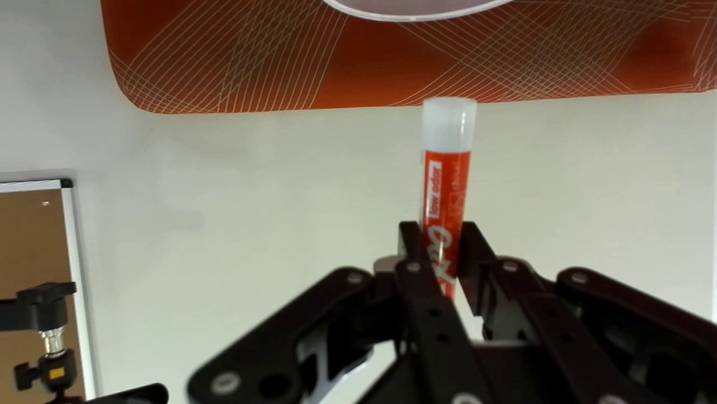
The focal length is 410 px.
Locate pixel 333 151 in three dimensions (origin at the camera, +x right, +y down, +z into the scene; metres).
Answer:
(-0.069, -0.127, 1.006)

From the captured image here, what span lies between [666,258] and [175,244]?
4.484 ft

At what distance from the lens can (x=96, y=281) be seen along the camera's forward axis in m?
0.979

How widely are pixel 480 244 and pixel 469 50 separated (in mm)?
817

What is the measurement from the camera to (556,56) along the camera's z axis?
87.2cm

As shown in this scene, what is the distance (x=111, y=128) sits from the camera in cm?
92.5

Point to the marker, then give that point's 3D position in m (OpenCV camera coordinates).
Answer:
(446, 179), at (0.029, -0.008, 0.142)

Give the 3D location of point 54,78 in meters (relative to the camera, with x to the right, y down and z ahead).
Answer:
(-0.666, -0.271, 0.891)

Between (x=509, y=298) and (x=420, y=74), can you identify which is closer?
(x=509, y=298)

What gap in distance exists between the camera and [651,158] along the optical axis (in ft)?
3.803

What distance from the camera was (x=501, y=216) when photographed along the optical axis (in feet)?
3.676

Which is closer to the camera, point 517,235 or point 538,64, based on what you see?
point 538,64

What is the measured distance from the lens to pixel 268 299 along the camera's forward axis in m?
1.046

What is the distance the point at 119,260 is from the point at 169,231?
136 millimetres

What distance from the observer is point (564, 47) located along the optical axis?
869mm

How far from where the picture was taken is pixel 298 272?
1046mm

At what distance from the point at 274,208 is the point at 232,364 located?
37.07 inches

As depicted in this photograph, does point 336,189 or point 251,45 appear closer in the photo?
point 251,45
